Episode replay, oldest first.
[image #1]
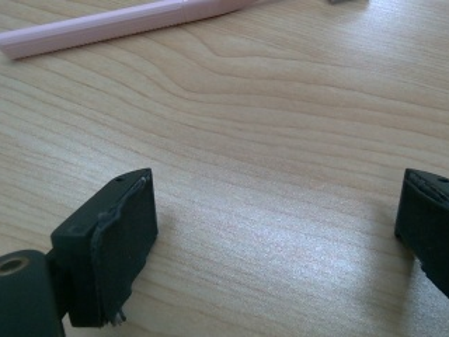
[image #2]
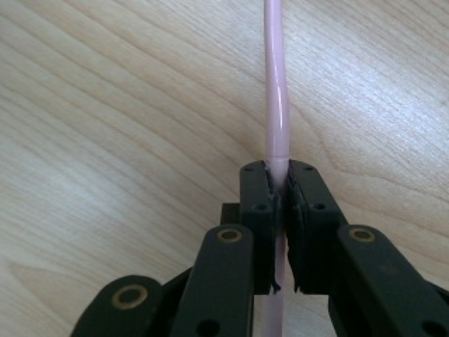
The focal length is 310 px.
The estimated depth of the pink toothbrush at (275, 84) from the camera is 9.2 centimetres.
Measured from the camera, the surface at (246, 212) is 7.6 centimetres away.
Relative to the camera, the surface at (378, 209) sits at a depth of 12.3 centimetres.
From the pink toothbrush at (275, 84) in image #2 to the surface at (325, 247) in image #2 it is 5.0 centimetres.
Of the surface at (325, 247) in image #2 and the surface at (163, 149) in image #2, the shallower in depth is the surface at (325, 247) in image #2.
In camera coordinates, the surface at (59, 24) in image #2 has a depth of 13.6 centimetres.
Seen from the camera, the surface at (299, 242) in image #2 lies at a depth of 7.7 centimetres.
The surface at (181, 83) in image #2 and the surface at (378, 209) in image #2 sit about 9.8 centimetres from each other.
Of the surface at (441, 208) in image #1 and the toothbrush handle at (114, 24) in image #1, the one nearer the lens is the surface at (441, 208) in image #1.
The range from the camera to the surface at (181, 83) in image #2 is 13.0 centimetres.
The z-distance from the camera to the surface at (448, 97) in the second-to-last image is 12.3 centimetres.
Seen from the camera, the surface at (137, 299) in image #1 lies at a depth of 9.7 centimetres.
